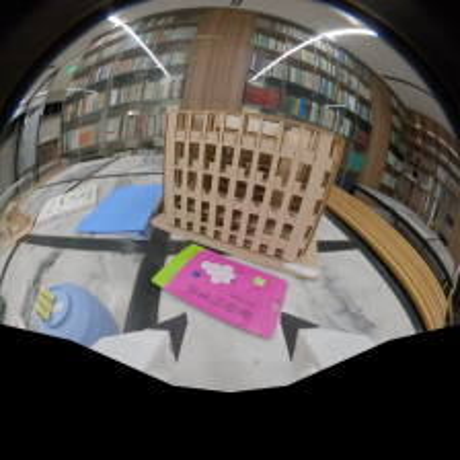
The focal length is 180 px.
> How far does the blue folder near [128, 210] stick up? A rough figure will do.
It stands 2 cm high.
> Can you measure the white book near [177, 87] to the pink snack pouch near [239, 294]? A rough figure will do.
I get 219 cm.
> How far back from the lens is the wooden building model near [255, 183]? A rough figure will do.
30 cm, roughly.
